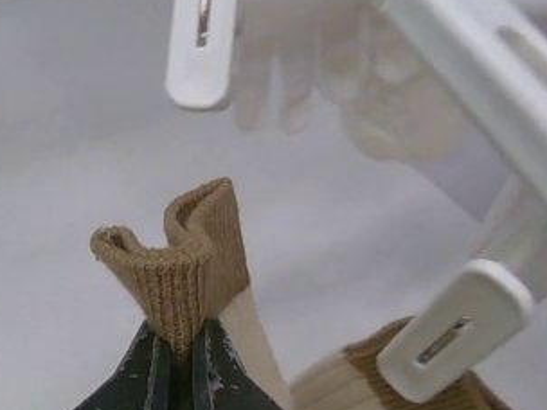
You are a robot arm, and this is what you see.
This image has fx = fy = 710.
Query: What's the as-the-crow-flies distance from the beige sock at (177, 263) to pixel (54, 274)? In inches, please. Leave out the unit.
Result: 18.8
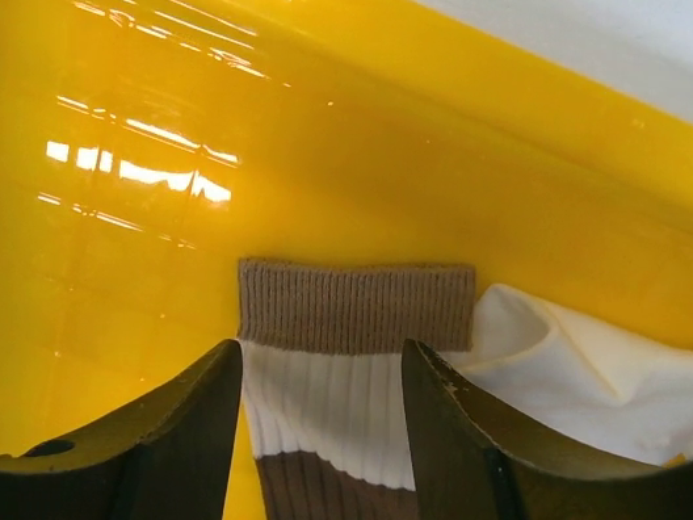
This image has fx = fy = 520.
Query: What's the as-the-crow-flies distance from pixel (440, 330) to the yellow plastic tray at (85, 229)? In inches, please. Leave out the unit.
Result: 4.2
